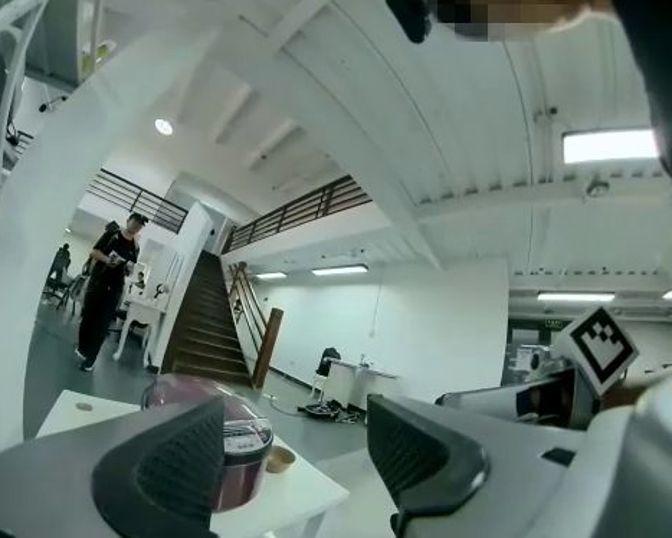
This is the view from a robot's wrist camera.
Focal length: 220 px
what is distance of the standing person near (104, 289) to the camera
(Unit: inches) It's 57.8 in away.
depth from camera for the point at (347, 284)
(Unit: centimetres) About 426.7 cm from the camera.
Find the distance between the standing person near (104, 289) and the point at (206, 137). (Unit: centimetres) Roughly 662.2 cm.
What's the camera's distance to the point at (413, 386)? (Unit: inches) I'd estimate 107.8 in.
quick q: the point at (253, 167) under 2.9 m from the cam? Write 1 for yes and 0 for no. 0
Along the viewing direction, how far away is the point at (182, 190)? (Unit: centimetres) Maybe 580.4 cm.
